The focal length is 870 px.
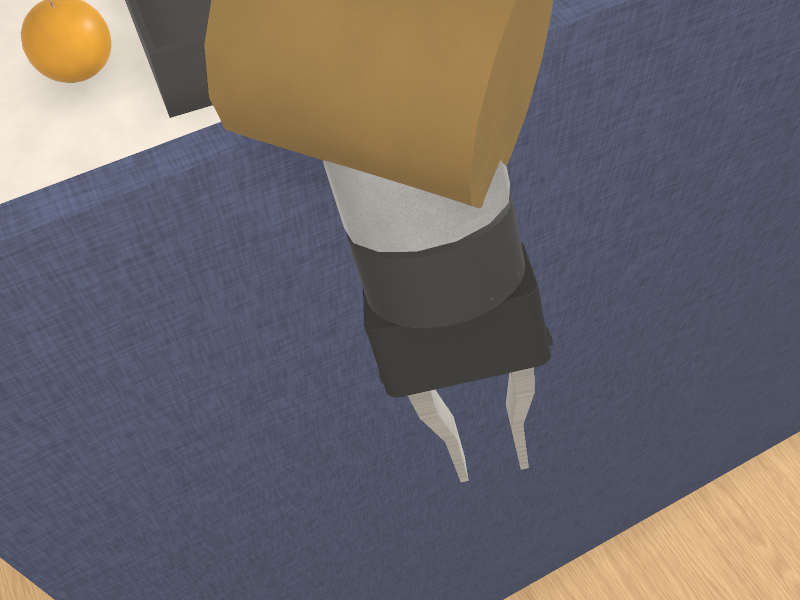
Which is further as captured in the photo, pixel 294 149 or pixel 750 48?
pixel 750 48

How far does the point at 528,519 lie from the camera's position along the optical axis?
3.622 ft

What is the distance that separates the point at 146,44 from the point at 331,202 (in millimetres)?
420

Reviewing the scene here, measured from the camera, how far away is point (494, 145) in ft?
1.093

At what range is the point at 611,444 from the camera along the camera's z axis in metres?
1.028

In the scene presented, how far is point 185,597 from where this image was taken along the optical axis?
2.433 ft

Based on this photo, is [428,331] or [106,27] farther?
[106,27]

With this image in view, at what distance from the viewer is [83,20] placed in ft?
2.636

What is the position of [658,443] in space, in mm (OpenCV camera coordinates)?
(336, 187, 1134)

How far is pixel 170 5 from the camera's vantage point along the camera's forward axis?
35.88 inches

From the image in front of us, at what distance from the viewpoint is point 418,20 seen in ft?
0.958

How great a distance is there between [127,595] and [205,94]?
44.7cm

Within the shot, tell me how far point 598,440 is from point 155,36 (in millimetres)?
646

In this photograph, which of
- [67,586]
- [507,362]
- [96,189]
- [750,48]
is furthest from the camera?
[67,586]

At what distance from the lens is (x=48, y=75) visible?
821 mm

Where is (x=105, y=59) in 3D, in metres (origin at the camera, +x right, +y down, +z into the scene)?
(-0.282, -0.230, 0.834)

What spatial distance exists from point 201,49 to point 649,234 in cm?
42.3

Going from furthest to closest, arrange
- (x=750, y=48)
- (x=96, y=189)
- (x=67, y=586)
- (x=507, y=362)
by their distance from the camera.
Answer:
(x=67, y=586)
(x=750, y=48)
(x=507, y=362)
(x=96, y=189)

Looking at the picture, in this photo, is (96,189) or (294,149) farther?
(96,189)

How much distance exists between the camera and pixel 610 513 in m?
1.315

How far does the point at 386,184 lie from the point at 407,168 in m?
0.019

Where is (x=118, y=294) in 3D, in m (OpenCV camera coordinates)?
(-0.133, -0.003, 0.413)

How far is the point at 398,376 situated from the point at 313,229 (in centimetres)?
9.6
